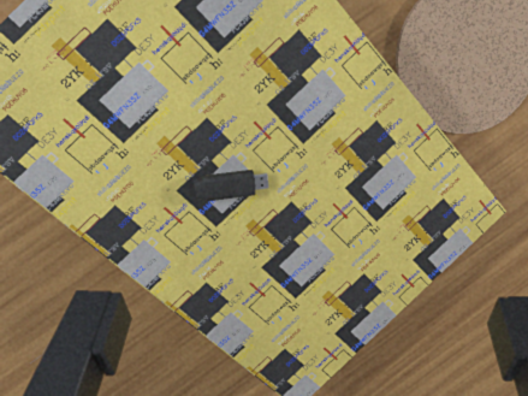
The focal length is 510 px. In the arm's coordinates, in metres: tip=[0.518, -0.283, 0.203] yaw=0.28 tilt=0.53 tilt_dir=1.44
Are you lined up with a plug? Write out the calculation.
Plug: pixel (230, 184)
Going straight down, the gripper lands at: (242, 154)
Offset right in the picture ≈ -0.007 m
Offset up in the picture ≈ -0.013 m
Picture right, in the arm's axes = (cos(yaw), sin(yaw)) = (cos(0.28), sin(0.28)) = (0.961, 0.276)
Picture up, in the arm's axes = (-sin(yaw), cos(yaw)) = (-0.276, 0.961)
Move = offset right × picture right + offset up × picture up = -0.007 × (0.961, 0.276) + (-0.013) × (-0.276, 0.961) = (-0.003, -0.014) m
Goal = tip + move = (0.518, -0.283) + (-0.003, -0.014) = (0.515, -0.297) m
Length of the move = √((-0.003)² + (-0.014)²) = 0.014 m
Lined up (within 0.02 m)? 0.014 < 0.02, so yes
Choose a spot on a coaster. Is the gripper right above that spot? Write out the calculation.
Coaster: pixel (469, 52)
Going straight down, the gripper lands at: (242, 154)
Offset right in the picture ≈ 0.138 m
Offset up in the picture ≈ 0.050 m
Picture right, in the arm's axes = (cos(yaw), sin(yaw)) = (cos(0.28), sin(0.28)) = (0.961, 0.276)
Picture up, in the arm's axes = (-sin(yaw), cos(yaw)) = (-0.276, 0.961)
Move = offset right × picture right + offset up × picture up = 0.138 × (0.961, 0.276) + 0.050 × (-0.276, 0.961) = (0.119, 0.086) m
Goal = tip + move = (0.518, -0.283) + (0.119, 0.086) = (0.637, -0.197) m
Length of the move = √(0.119² + 0.086²) = 0.147 m
Lined up (within 0.02 m)? 0.147 ≥ 0.02, so no
